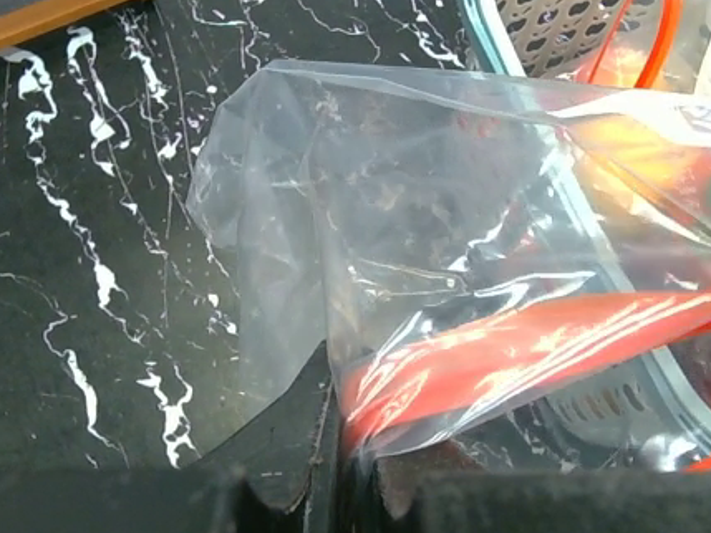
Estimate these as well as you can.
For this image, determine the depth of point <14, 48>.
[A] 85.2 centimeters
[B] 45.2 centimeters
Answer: [B] 45.2 centimeters
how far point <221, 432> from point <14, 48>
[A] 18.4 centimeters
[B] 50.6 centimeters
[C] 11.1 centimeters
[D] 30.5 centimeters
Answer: [D] 30.5 centimeters
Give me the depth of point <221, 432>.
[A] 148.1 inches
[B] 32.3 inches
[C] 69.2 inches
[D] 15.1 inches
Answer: [D] 15.1 inches
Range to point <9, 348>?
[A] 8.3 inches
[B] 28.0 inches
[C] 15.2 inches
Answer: [C] 15.2 inches
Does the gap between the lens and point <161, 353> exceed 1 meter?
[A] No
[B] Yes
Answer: [A] No
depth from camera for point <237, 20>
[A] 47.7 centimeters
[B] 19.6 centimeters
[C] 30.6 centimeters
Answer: [A] 47.7 centimeters
